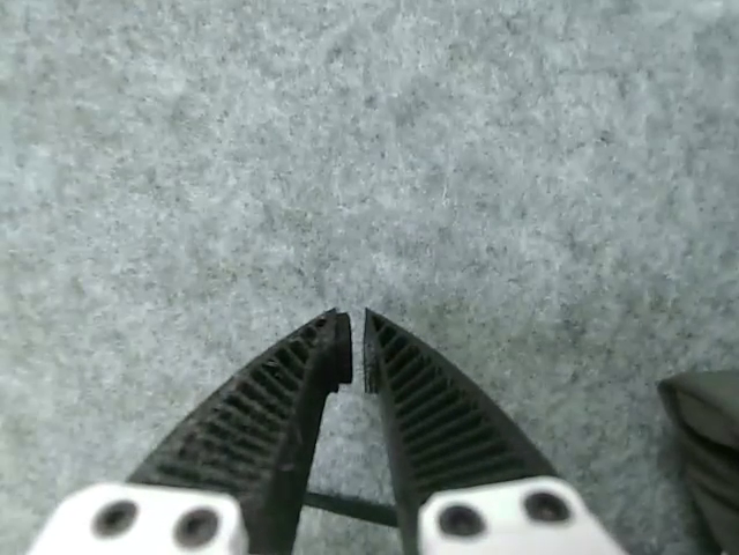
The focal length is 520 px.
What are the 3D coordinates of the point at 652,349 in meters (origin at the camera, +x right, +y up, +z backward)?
(0.076, -0.021, -0.137)

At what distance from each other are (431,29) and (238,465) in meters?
0.116

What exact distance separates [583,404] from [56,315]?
5.59 inches

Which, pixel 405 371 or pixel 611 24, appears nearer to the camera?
pixel 405 371

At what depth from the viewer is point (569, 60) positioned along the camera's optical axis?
5.43 inches

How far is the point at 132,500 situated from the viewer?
76 millimetres

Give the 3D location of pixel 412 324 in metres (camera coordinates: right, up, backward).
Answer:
(0.013, -0.014, -0.139)

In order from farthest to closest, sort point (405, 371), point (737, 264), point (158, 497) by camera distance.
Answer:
point (737, 264), point (405, 371), point (158, 497)

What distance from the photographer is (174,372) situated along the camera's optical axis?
140mm

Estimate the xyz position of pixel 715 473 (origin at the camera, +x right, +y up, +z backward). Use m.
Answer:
(0.086, -0.050, -0.128)

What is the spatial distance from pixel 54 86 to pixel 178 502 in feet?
0.394

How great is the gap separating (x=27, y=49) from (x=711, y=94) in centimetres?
18.3

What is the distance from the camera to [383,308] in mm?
139

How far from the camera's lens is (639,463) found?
137mm

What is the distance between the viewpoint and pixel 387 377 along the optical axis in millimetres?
109

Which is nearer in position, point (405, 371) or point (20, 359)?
point (405, 371)

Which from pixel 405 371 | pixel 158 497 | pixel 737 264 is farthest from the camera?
pixel 737 264

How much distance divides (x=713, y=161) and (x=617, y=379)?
0.205 ft

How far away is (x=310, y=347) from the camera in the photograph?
116 millimetres

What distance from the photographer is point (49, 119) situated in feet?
0.464

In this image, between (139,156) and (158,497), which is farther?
(139,156)

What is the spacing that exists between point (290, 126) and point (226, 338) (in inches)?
2.32

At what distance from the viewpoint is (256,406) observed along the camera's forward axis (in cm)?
9.8
